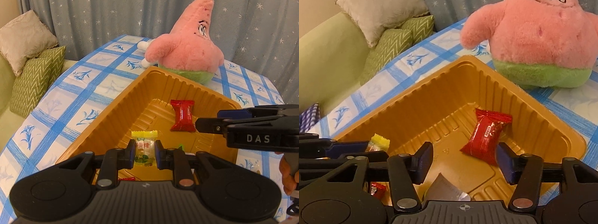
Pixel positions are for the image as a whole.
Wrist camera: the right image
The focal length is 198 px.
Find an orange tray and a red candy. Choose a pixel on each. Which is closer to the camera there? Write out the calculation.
Orange tray: at (557, 121), depth ~ 17.5 cm
Red candy: at (486, 137), depth ~ 22.6 cm
Depths: 17.5 < 22.6
Answer: orange tray
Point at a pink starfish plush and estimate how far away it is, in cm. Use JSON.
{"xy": [541, 27], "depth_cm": 20.8}
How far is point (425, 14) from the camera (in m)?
1.089
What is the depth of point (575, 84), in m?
0.255
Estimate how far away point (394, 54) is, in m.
0.842
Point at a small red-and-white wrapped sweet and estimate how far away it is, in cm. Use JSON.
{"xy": [377, 190], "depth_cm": 22.2}
